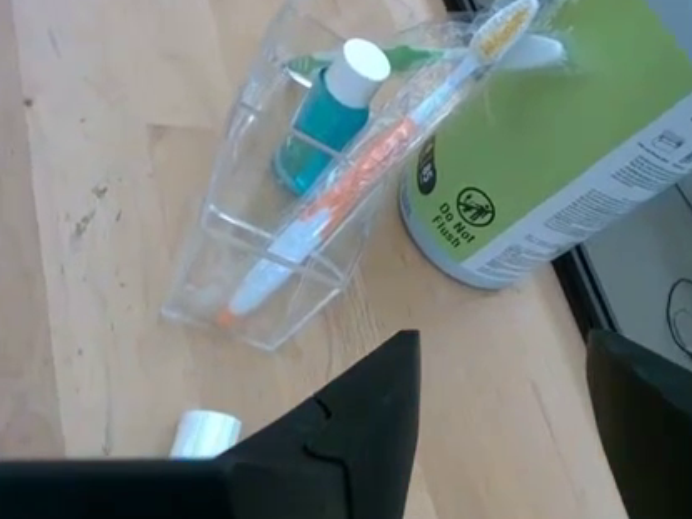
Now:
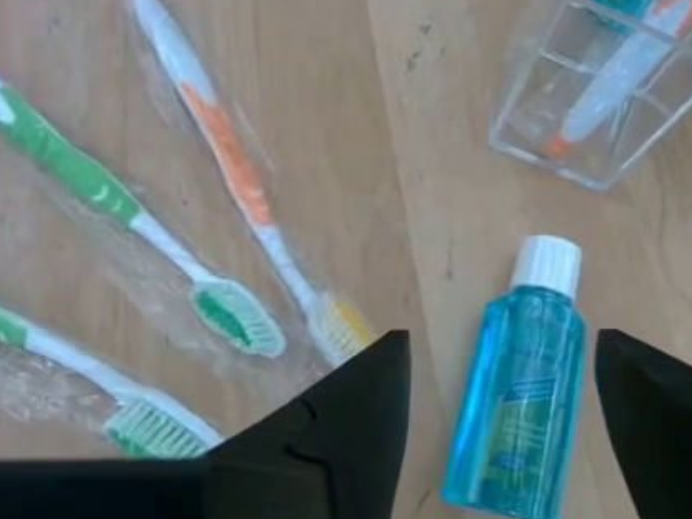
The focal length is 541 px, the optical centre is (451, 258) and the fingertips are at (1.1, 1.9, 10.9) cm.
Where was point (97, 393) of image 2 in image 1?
out of view
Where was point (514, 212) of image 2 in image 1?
[183, 378]
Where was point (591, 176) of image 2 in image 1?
[261, 338]
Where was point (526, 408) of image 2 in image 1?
out of view
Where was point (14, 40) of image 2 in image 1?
out of view
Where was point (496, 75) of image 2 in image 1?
[176, 240]
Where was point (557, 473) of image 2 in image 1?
out of view
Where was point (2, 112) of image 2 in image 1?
out of view
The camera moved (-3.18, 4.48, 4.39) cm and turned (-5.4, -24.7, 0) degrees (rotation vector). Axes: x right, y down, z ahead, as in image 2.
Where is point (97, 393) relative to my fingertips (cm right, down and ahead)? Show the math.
Same point in image 1: out of view, so can't triangulate
Depth ~ 15.4 cm
Right of the camera = (x - centre x) * depth / focal length = (97 - 451) * 15.4 / 541 = -10.1 cm
Down from the camera = (y - centre y) * depth / focal length = (393 - 258) * 15.4 / 541 = 3.8 cm
From the fingertips = (right, down, depth) - fingertips = (-10.1, 3.8, 15.4) - (1.1, 1.9, 10.9) = (-11.2, 1.9, 4.5) cm
Between the fingers? no
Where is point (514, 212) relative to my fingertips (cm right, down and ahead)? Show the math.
Same point in image 1: (183, 378)
Lens distortion: small
Without the rotation = (183, 378) rotated by (5.4, 24.7, 0) degrees = (437, 315)
Parallax in y = 315 - 212 = 103 px
Pixels from centre = 315 - 258 = 57 px
Depth = (focal length * move down - pixels from centre * move ahead) / parallax = (541 * 4.48 - 57 * 4.39) / 103 = (2423.68 - 250.23) / 103 = 2173.45 / 103 = 21.1 cm
Right of the camera = (x - centre x) * depth / focal length = (514 - 451) * 21.1 / 541 = 2.5 cm
Down from the camera = (y - centre y) * depth / focal length = (212 - 258) * 21.1 / 541 = -1.8 cm
From the fingertips = (right, down, depth) - fingertips = (2.5, -1.8, 21.1) - (1.1, 1.9, 10.9) = (1.4, -3.7, 10.2) cm
Between the fingers? no
